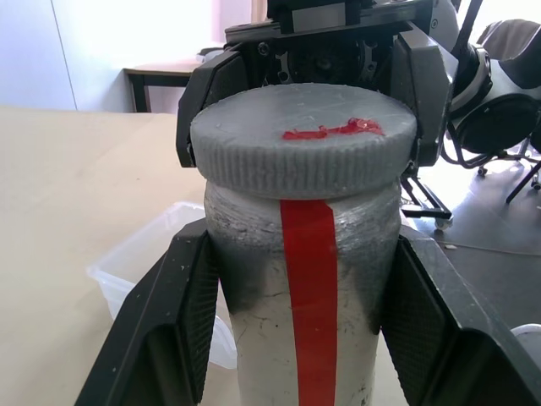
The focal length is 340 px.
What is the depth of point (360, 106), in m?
0.077
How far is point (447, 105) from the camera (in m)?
0.077
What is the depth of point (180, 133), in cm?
9.5
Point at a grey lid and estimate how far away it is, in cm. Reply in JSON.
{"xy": [241, 151], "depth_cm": 6.0}
